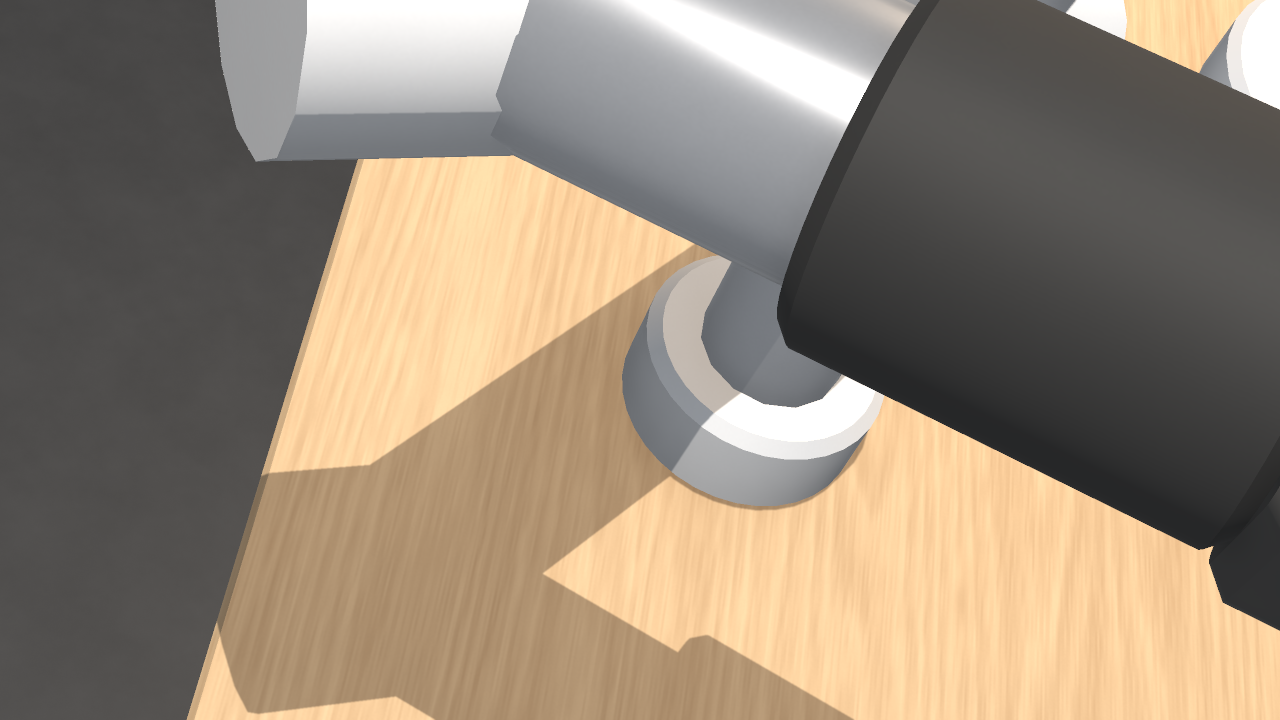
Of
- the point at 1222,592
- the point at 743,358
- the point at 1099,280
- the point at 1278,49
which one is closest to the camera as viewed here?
the point at 1099,280

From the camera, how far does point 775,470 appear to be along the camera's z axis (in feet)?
2.15

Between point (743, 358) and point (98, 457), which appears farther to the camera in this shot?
point (98, 457)

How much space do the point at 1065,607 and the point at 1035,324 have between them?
0.41m

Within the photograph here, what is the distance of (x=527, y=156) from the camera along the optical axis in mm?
329

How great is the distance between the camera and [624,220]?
2.397 ft

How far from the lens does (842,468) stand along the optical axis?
684mm

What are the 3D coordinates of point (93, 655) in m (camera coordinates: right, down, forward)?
(-0.394, 0.213, 1.534)

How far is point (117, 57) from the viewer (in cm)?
187.3

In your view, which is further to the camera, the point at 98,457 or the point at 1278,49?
the point at 98,457

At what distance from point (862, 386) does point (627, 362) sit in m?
0.07

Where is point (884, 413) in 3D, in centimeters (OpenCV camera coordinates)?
(8.2, 1.8, 71.4)

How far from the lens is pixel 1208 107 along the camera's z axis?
29.6 centimetres

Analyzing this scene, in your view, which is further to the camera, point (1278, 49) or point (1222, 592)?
point (1278, 49)

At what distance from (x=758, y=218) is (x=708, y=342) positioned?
0.35m

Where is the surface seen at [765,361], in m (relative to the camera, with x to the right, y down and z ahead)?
(0.038, 0.000, 0.641)

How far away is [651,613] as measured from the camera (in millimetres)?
640

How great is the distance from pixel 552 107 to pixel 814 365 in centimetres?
33.5

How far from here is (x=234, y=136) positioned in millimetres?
1859

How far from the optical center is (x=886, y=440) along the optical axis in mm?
707

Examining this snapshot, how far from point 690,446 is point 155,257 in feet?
3.88

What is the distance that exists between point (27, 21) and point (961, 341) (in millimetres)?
1701

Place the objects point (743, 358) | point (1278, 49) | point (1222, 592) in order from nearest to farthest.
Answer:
point (1222, 592) → point (743, 358) → point (1278, 49)
